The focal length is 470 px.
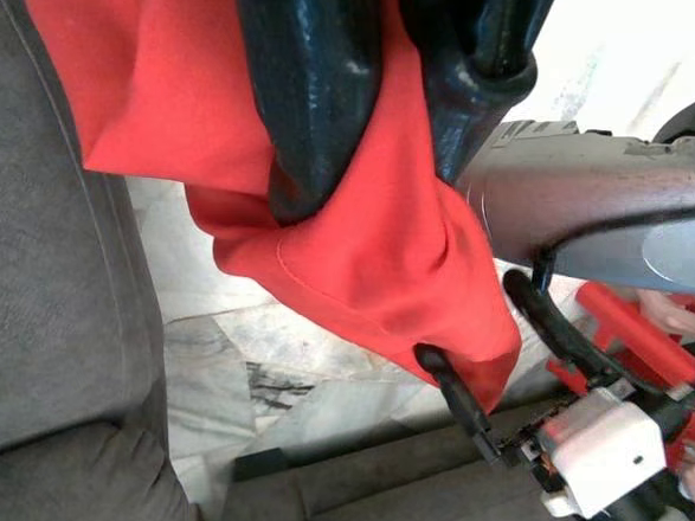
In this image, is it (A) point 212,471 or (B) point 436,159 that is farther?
(A) point 212,471

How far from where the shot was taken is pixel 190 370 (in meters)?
1.012

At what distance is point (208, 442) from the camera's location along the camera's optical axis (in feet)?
3.770

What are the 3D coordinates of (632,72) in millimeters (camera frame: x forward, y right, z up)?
(1018, 625, 411)

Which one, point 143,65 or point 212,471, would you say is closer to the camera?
point 143,65

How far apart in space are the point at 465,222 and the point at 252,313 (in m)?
0.943

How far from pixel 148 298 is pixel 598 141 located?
1.447ft

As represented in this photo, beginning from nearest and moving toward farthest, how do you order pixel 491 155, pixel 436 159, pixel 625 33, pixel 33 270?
pixel 436 159, pixel 491 155, pixel 33 270, pixel 625 33

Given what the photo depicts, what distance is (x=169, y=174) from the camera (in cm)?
9.7

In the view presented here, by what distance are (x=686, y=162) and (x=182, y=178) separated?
23.9 centimetres

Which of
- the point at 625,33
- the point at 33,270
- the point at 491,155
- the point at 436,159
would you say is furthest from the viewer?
the point at 625,33

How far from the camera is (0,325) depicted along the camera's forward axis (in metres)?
0.362

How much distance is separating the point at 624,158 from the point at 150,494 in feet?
1.531

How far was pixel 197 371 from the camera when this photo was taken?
3.347ft

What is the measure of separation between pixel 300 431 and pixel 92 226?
0.979 metres

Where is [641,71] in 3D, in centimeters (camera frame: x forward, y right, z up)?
(102.4, 64.6, 41.6)

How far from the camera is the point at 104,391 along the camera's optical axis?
456 millimetres

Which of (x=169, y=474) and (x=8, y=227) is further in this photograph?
(x=169, y=474)

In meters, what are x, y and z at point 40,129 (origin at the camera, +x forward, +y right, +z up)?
(0.331, -0.220, 0.094)

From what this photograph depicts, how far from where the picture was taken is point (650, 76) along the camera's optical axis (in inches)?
40.95

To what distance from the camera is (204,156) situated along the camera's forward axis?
0.300 ft

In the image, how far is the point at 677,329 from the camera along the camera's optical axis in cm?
114.3

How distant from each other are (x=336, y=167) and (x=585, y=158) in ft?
0.795
